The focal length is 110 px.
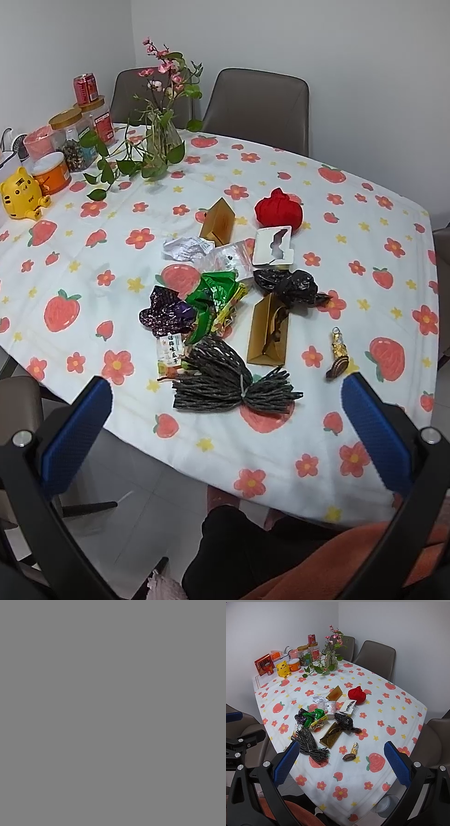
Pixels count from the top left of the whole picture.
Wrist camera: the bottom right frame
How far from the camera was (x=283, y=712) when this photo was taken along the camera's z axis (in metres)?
0.526

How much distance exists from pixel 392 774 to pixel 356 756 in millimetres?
172

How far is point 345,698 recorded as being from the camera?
575mm

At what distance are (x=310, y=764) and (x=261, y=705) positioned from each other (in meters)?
0.506

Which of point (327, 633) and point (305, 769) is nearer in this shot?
point (305, 769)

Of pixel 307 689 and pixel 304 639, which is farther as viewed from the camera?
pixel 304 639

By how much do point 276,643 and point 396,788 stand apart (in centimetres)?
203.1

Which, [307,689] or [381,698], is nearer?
[381,698]

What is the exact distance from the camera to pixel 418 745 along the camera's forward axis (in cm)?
66.1

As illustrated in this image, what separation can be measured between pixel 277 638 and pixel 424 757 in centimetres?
179.4

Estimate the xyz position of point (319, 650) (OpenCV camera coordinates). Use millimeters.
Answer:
(-174, -568, 821)

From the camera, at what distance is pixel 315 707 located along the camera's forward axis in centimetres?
53.8

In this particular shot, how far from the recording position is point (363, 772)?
0.345 meters

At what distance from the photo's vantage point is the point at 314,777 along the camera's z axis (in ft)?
1.108

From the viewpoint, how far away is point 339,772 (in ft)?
1.145

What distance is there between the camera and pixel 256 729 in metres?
0.805

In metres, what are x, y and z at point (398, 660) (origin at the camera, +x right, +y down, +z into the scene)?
(0.659, -0.590, 0.920)
